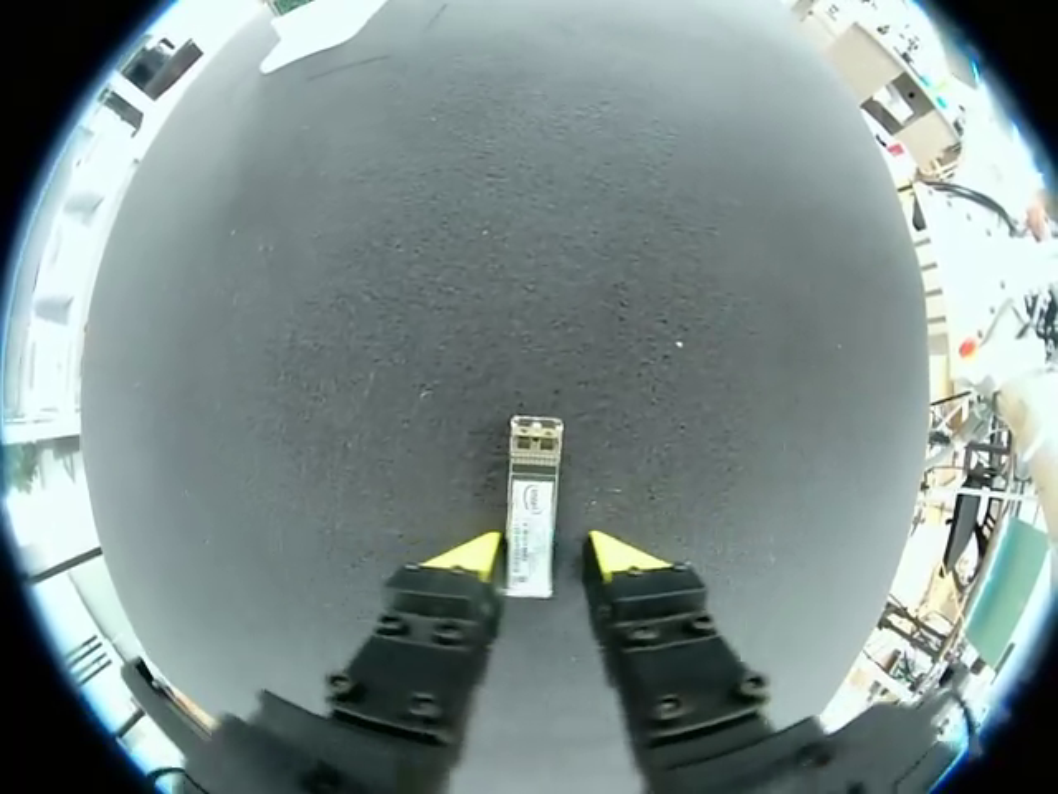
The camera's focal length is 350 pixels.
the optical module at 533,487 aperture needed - 1.4cm
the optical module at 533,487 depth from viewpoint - 9.6cm
